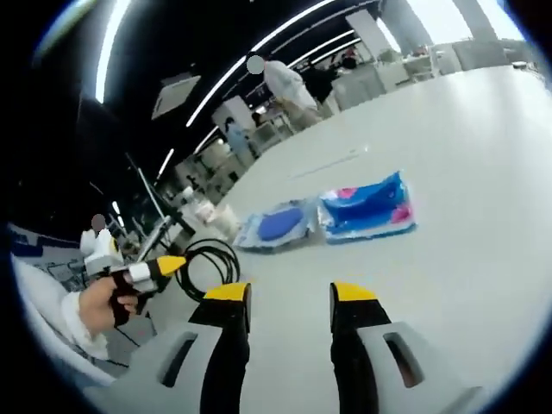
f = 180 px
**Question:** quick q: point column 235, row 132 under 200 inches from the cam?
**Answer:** yes

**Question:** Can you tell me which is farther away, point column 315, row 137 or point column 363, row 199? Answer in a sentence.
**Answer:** Of the pair point column 315, row 137 and point column 363, row 199, the one farther out is point column 315, row 137.

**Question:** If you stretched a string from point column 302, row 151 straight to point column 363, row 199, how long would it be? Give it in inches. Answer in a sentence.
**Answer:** Measured point to point, point column 302, row 151 and point column 363, row 199 are 19.8 inches apart.

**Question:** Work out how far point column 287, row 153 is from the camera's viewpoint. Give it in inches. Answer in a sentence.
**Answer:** The estimated depth of point column 287, row 153 from the camera is 31.7 inches.

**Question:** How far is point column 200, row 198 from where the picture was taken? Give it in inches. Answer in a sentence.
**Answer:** From where the picture was taken, point column 200, row 198 is about 17.8 inches away.

